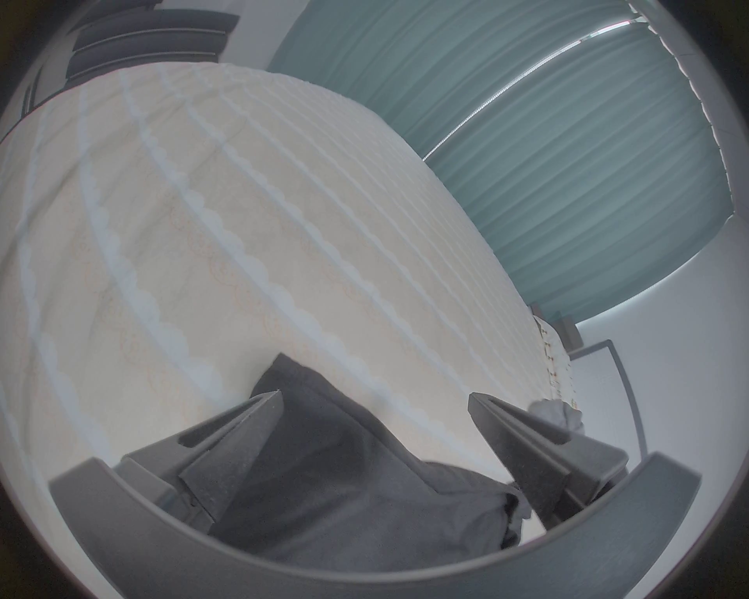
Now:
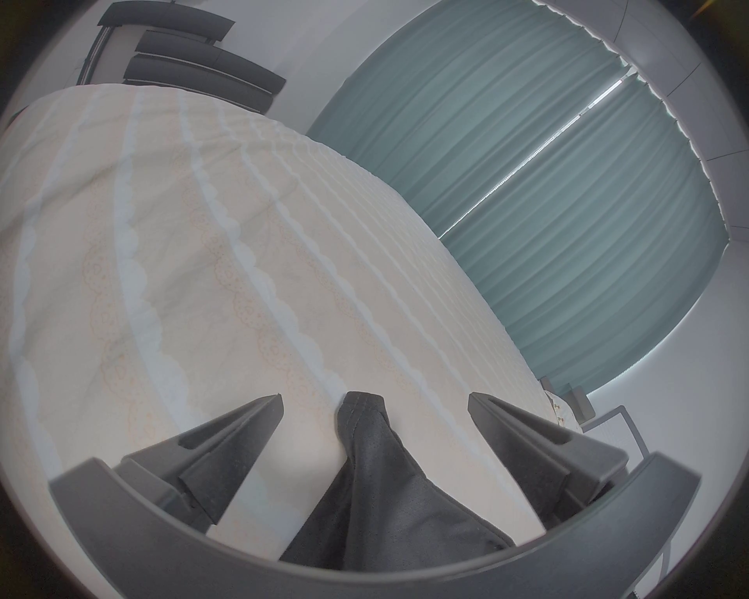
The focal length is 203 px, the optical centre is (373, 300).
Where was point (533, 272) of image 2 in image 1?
[526, 195]
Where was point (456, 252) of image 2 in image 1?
[444, 173]
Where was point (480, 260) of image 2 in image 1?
[470, 181]
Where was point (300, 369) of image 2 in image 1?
[246, 283]
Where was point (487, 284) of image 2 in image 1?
[477, 205]
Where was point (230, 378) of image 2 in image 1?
[189, 297]
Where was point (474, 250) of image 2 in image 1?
[464, 170]
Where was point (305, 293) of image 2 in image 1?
[251, 221]
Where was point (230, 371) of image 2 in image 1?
[189, 291]
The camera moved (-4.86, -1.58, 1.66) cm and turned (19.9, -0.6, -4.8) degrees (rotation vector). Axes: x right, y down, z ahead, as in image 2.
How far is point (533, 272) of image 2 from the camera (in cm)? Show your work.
Same point in image 1: (526, 195)
Lens distortion: too large to triangulate
Depth ≈ 107.6 cm
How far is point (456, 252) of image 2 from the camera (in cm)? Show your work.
Same point in image 1: (444, 173)
Lens distortion: too large to triangulate
Depth ≈ 128.0 cm
